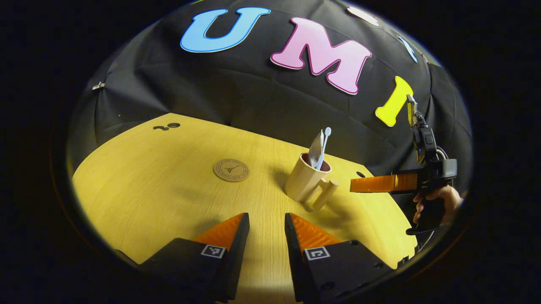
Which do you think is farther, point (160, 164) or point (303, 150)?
point (303, 150)

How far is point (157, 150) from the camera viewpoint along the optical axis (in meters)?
0.27

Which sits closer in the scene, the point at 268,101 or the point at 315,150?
the point at 315,150

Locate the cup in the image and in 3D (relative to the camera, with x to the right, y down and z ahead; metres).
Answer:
(305,179), at (0.072, 0.058, 0.270)

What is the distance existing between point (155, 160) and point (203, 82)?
1.199ft

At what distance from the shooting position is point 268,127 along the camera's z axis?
54.5 cm

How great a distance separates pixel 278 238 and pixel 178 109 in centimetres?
65.9

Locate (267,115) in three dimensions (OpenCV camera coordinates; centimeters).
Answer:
(-1.1, -17.5, 50.6)

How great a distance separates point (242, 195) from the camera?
0.26 m

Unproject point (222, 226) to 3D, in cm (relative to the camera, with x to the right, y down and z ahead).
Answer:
(-4.7, 7.9, 10.9)

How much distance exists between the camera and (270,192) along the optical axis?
293 mm

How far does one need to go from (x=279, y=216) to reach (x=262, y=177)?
127mm

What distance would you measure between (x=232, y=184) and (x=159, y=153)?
0.23 meters

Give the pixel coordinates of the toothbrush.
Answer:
(324,145)

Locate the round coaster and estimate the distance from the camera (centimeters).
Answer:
[230, 170], 31.7 centimeters

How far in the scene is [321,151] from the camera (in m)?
0.26

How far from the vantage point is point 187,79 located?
37.8cm

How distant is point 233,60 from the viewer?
0.34 metres

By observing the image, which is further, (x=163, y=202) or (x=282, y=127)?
(x=282, y=127)

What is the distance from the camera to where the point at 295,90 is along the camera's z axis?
422 millimetres
